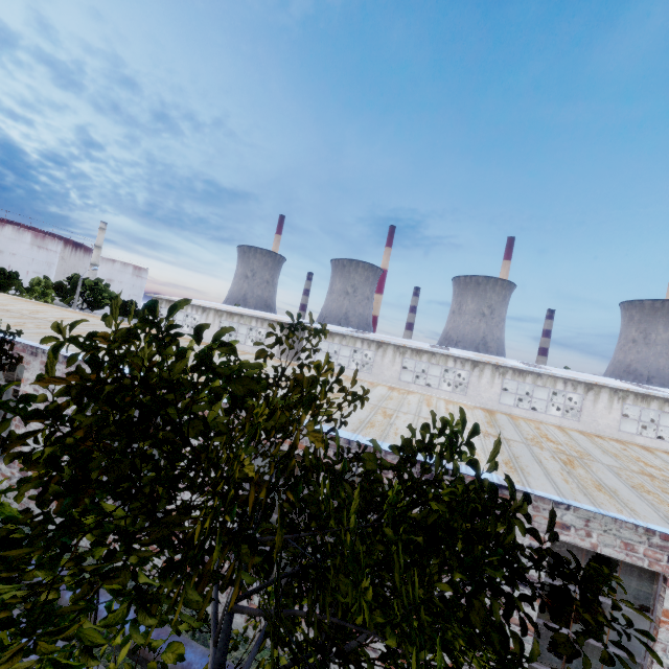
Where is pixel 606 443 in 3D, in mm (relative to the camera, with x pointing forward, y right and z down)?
(10094, 8217, 3296)

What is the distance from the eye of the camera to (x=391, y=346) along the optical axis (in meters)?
29.4

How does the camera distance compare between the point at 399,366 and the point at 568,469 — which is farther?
the point at 399,366

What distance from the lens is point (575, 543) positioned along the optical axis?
6004mm

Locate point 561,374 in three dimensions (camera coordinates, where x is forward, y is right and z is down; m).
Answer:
(25.16, 17.10, 3.03)

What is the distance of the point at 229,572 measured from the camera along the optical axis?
148 cm

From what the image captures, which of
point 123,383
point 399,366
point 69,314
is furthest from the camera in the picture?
point 399,366

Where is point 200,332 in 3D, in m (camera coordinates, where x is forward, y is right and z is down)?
(2.05, -0.82, -0.01)

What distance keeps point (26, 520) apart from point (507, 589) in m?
7.66

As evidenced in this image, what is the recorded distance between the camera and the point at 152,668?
10.9 feet

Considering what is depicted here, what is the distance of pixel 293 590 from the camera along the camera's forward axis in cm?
398

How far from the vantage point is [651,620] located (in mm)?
2379

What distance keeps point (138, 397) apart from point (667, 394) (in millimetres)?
33335

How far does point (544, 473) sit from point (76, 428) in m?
8.16

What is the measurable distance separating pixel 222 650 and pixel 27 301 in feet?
76.3

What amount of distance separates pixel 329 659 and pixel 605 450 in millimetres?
10341

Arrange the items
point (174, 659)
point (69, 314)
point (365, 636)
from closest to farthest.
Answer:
point (365, 636) < point (174, 659) < point (69, 314)

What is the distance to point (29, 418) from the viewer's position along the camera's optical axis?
5.82 ft

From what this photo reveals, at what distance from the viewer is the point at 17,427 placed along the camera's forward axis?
34.0ft

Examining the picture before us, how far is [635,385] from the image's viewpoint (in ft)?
95.5

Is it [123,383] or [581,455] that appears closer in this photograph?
[123,383]

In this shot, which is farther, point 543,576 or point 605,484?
point 605,484

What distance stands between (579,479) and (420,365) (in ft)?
191
